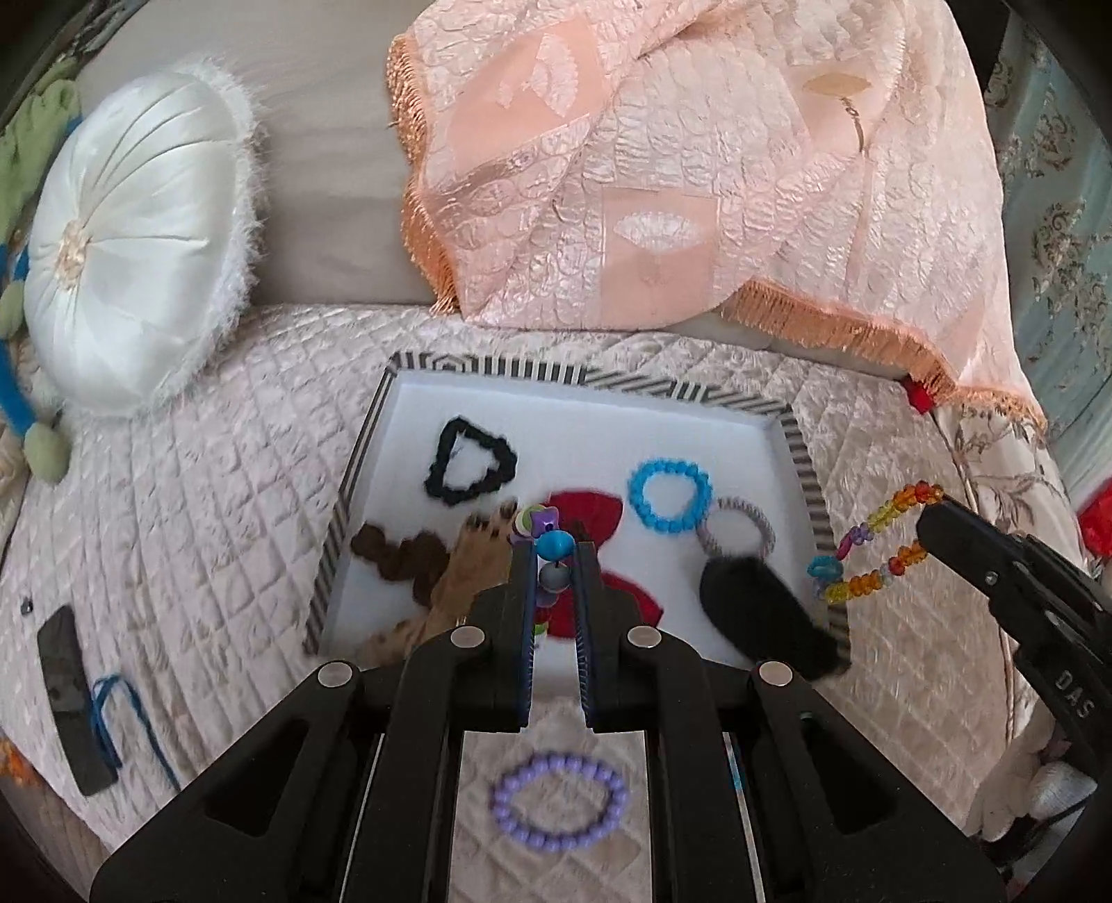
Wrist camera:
The black scrunchie measures 5.1 centimeters across.
The peach fringed throw is at a depth of 29.4 centimeters.
Between the black scrunchie near 504,471 and the peach fringed throw near 619,164, the distance is 26.9 centimeters.
The range from the camera to the black scrunchie is 29.1 centimeters.
